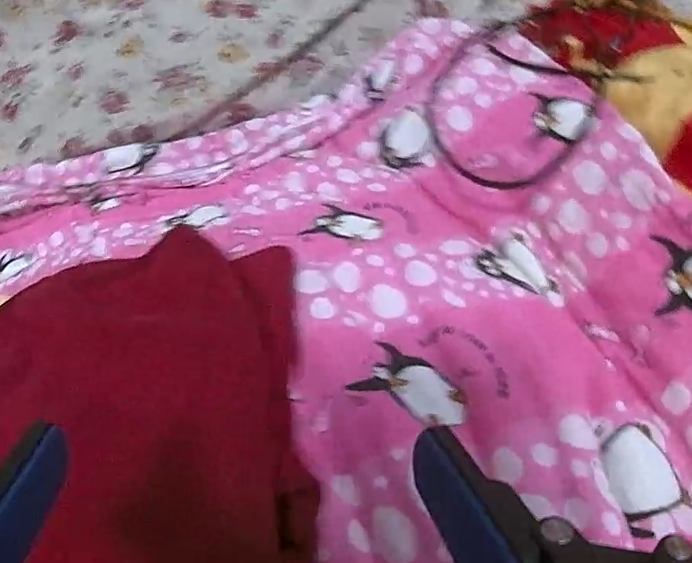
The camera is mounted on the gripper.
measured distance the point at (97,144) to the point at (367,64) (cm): 25.6
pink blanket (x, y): (531,389)
